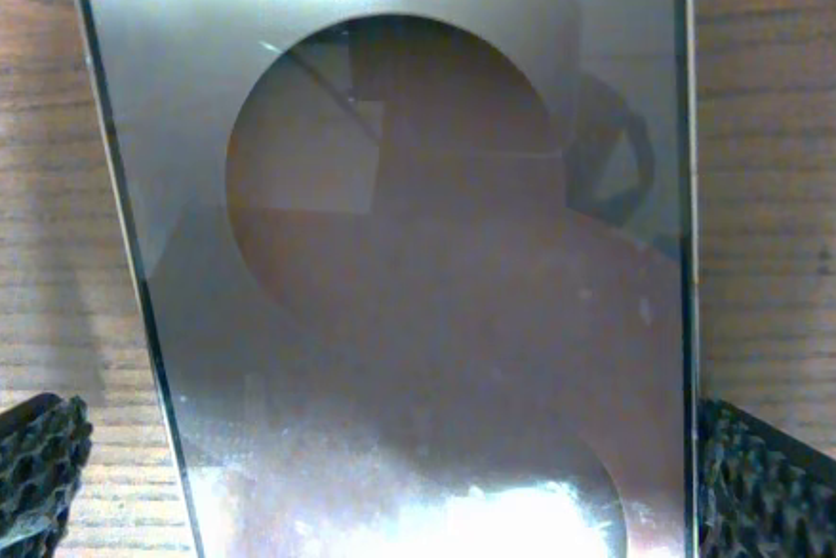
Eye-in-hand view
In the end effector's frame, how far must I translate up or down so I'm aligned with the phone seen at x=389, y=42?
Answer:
Up: 56mm
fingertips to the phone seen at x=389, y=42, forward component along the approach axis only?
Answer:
15mm
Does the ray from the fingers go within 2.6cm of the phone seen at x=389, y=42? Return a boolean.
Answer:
False
